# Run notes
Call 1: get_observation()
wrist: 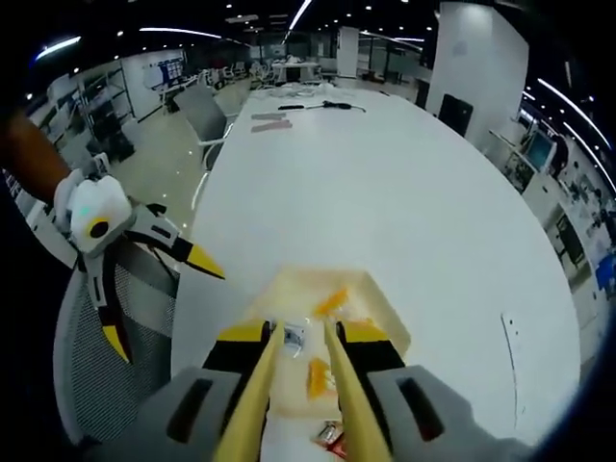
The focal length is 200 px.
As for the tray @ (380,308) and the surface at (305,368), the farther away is the tray @ (380,308).
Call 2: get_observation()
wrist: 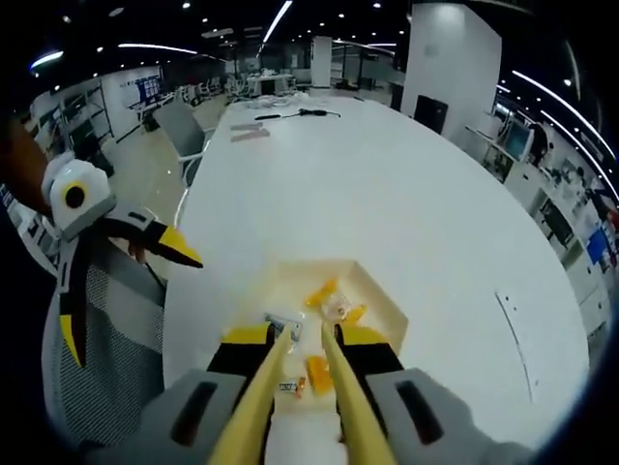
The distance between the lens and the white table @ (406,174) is 0.515 m.
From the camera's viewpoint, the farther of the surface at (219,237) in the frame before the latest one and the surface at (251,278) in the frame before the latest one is the surface at (219,237) in the frame before the latest one.
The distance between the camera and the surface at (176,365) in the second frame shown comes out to 0.190 m.
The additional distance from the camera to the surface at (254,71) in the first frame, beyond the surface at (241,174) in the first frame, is 3.904 m.
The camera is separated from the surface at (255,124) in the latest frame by 0.768 m.
